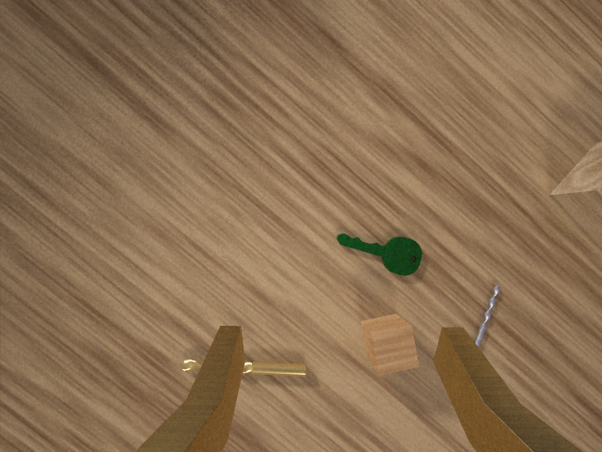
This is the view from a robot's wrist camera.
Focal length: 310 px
What's the depth of the block seen at [389, 344] in this frame? Give it in cm. Round it. Number only. 16
Estimate how far the key seen at [389, 252] lies from the block seen at [389, 344] in the physical scene. Give it in cm. Round it. Number only. 5
Work out how far point [470, 256] is from the camera's viewpoint. Give it in cm. Round it. Number only. 19
How far does the camera sit from point [270, 244]? Give it in cm. Round it. Number only. 18
